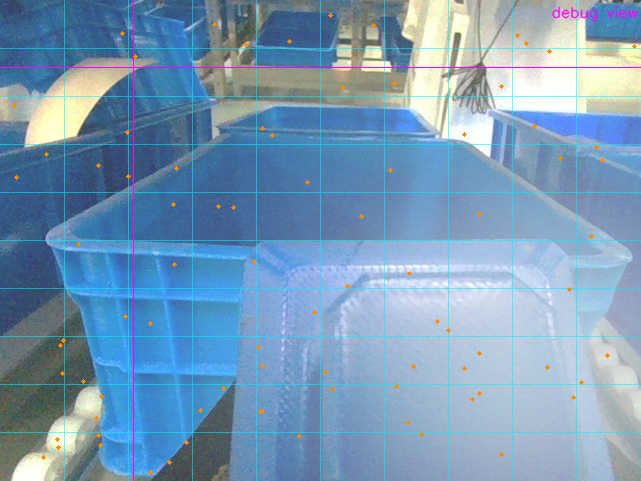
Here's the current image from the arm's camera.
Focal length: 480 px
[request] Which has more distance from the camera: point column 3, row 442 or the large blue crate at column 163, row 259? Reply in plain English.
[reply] Of the large blue crate at column 163, row 259 and point column 3, row 442, the camera is farther from point column 3, row 442.
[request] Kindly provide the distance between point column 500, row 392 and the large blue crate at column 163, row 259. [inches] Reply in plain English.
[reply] The estimated distance from the large blue crate at column 163, row 259 to point column 500, row 392 is 8.4 inches.
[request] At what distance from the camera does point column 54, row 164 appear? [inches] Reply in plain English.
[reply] Along the camera's viewing axis, point column 54, row 164 is 21.1 inches out.
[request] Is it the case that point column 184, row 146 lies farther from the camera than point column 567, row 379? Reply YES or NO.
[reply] YES
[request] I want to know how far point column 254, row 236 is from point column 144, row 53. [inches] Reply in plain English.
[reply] Taking depth into account, point column 254, row 236 and point column 144, row 53 are 15.3 inches apart.
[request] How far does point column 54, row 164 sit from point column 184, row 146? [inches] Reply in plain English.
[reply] The distance separating point column 184, row 146 and point column 54, row 164 is roughly 15.4 inches.
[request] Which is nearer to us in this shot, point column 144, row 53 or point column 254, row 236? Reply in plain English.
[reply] In this photo, of point column 144, row 53 and point column 254, row 236, the one closer to the camera is point column 254, row 236.
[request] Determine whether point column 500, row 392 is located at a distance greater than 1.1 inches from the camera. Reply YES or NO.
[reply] YES
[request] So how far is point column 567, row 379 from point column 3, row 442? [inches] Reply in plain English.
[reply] The estimated distance from point column 3, row 442 to point column 567, row 379 is 16.4 inches.
